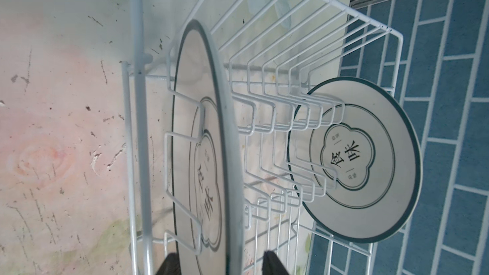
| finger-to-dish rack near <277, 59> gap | 287 mm |
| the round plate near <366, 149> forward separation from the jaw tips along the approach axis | 155 mm |
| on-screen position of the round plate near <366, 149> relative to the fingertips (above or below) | above |
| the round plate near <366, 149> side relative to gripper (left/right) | right |
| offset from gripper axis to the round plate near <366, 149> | 169 mm right, 38 mm down |
